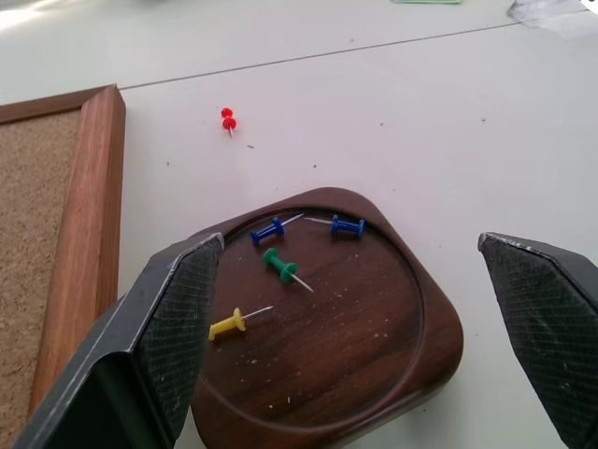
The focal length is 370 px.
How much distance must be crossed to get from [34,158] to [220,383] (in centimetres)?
15.6

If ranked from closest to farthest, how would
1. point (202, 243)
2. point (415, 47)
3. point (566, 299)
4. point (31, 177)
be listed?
point (566, 299)
point (202, 243)
point (31, 177)
point (415, 47)

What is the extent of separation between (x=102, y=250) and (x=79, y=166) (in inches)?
2.28

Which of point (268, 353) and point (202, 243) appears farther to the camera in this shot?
point (268, 353)

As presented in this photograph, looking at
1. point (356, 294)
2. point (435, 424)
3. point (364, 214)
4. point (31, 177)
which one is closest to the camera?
point (435, 424)

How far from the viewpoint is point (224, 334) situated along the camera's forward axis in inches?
5.03

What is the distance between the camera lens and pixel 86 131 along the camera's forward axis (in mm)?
196

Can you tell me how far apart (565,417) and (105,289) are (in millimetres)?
142

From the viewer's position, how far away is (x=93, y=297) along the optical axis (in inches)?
5.18

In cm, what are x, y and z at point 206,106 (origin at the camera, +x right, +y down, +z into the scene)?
(-5.4, -7.2, 22.7)

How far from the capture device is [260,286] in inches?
5.50

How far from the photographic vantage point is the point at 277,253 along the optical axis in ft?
0.489

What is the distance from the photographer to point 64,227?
0.154 meters

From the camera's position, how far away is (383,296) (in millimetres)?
133

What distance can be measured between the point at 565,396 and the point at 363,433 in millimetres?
59

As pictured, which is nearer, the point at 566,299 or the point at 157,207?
the point at 566,299

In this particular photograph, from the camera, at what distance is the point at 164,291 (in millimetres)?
67

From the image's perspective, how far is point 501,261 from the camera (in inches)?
3.61

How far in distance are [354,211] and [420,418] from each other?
8.0 cm

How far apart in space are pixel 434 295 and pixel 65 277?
0.137 m

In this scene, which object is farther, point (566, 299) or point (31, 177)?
point (31, 177)

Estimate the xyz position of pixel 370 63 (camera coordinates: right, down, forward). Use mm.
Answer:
(53, -110, 252)

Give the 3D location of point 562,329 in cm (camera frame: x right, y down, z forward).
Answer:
(5.2, 2.0, 7.0)
